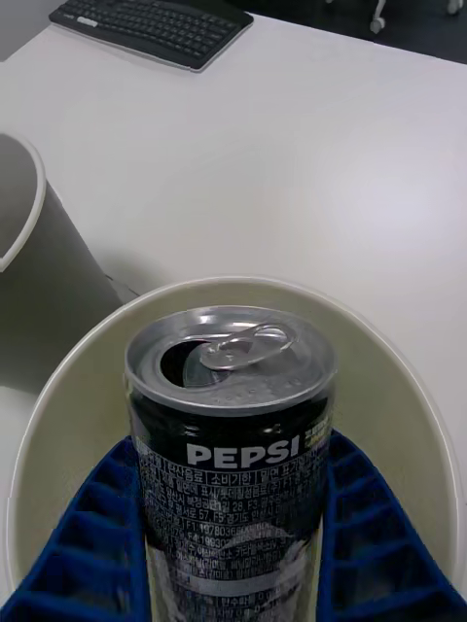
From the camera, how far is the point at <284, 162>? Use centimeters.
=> Around 55.6 cm.
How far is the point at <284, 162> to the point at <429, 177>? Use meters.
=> My estimate is 0.198 m.
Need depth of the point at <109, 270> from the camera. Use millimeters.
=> 518 mm, roughly.
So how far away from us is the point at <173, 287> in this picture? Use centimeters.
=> Around 22.3 cm.
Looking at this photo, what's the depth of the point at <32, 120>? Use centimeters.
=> It's about 68.9 cm away.
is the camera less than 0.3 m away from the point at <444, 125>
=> nope
